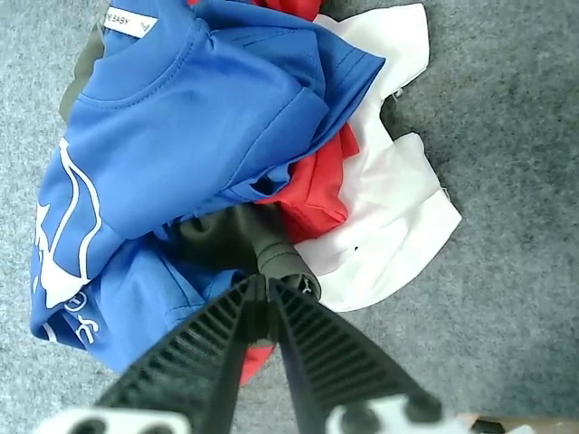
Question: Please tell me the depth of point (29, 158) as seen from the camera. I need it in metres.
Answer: It's roughly 0.350m from the lens.

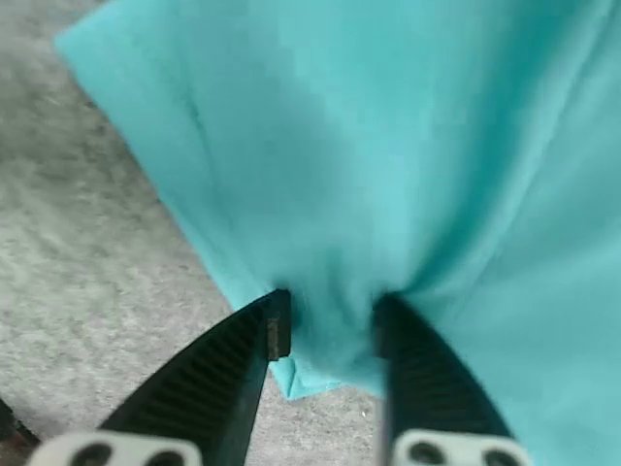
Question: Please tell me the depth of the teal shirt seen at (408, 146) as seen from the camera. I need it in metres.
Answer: It's roughly 0.096m from the lens.

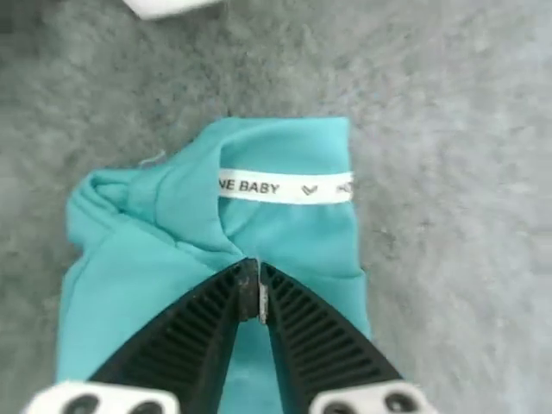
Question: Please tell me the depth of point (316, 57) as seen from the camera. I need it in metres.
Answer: It's roughly 0.141m from the lens.

